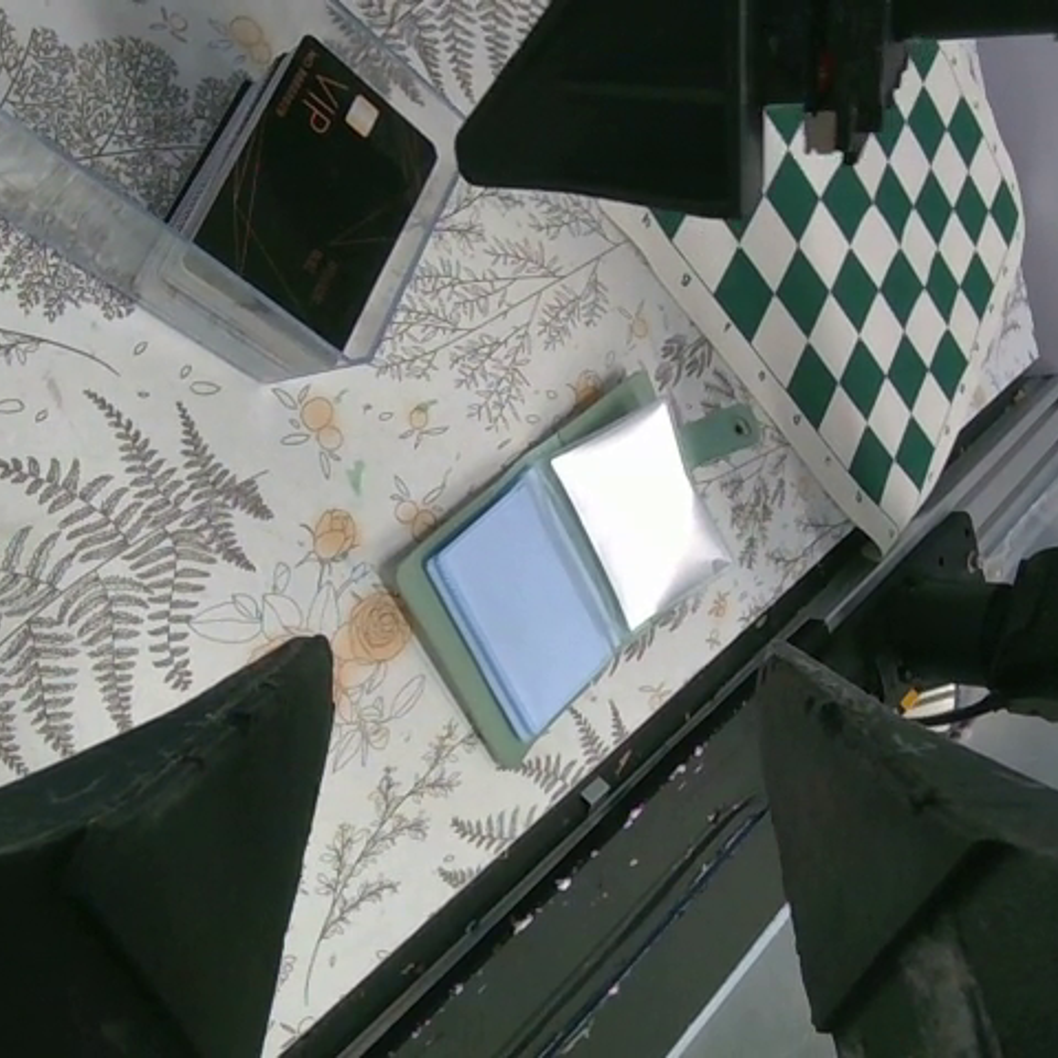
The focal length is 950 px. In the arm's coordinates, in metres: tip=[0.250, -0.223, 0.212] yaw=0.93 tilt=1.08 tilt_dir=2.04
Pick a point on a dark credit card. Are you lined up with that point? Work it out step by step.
Dark credit card: pixel (316, 199)
Going straight down, the gripper lands at: (135, 613)
Gap right in the picture ≈ 0.033 m
Gap up in the picture ≈ 0.127 m
Picture right, in the arm's axes = (cos(yaw), sin(yaw)) = (cos(0.93), sin(0.93)) = (0.598, 0.802)
Picture up, in the arm's axes = (-sin(yaw), cos(yaw)) = (-0.802, 0.598)
Move = gap right · picture right + gap up · picture up = 0.033 · (0.598, 0.802) + 0.127 · (-0.802, 0.598) = (-0.082, 0.102) m
Goal = tip + move = (0.250, -0.223) + (-0.082, 0.102) = (0.168, -0.121) m
Length of the move = √((-0.082)² + 0.102²) = 0.131 m
Lined up (within 0.02 m)? 0.131 ≥ 0.02, so no
